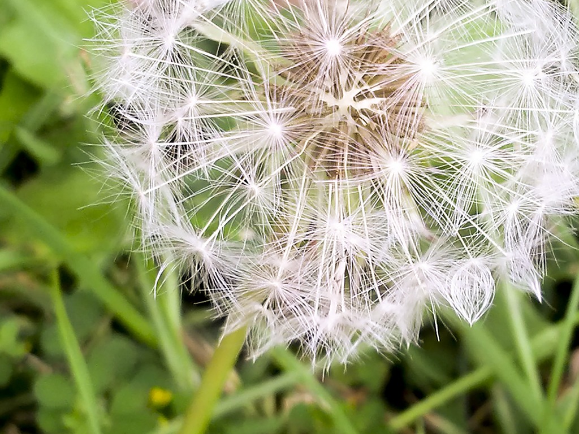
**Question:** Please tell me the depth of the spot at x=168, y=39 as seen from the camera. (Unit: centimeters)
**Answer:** 10.3 cm, roughly.

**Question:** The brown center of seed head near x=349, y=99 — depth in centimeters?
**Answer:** Close to 10.0 cm.

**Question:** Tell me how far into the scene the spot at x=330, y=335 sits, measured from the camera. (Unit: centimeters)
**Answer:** That's 10.2 cm.

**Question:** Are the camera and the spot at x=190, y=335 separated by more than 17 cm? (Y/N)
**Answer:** N.

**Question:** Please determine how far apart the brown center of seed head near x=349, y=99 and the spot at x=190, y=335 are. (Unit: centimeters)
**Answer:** Estimated: 4.5 cm.

